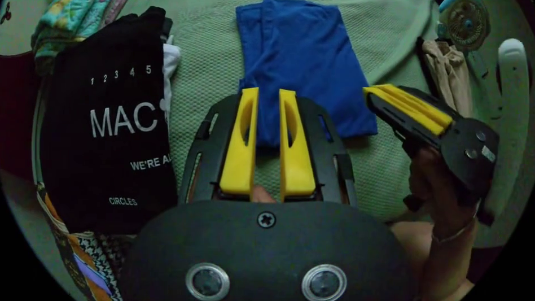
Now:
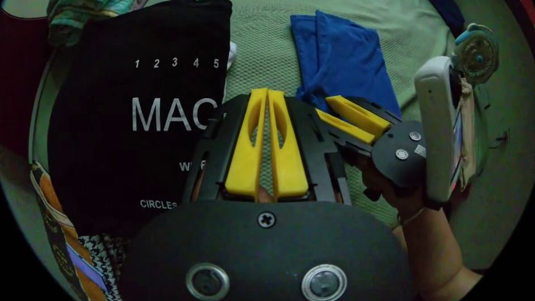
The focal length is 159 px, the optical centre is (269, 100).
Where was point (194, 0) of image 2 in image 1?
[135, 16]
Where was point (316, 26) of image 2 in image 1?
[261, 13]
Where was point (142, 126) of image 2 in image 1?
[99, 133]
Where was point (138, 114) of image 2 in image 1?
[95, 123]
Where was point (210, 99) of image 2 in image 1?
[147, 102]
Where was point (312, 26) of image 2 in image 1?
[257, 14]
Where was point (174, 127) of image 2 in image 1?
[122, 131]
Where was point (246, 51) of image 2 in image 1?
[191, 51]
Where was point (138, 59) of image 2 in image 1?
[93, 76]
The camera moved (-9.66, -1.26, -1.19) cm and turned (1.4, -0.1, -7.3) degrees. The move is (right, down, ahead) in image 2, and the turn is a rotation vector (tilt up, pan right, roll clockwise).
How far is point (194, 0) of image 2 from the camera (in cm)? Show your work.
Match in image 1: (135, 16)
Lens distortion: too large to triangulate
Depth by eye: about 21.4 cm
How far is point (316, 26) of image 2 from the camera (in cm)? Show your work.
Match in image 1: (261, 13)
Lens distortion: too large to triangulate
Depth by eye: about 32.4 cm
